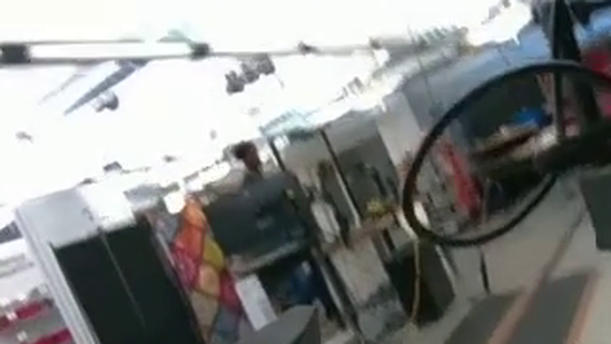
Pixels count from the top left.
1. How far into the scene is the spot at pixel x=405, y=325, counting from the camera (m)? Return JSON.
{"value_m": 4.467}
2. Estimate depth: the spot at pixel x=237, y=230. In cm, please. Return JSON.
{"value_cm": 424.7}
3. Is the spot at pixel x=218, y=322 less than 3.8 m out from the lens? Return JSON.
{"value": false}
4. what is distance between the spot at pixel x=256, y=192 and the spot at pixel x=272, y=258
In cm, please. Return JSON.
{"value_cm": 46.4}
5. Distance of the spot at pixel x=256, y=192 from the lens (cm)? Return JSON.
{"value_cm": 431.2}
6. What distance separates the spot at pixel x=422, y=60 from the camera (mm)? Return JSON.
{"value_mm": 5338}
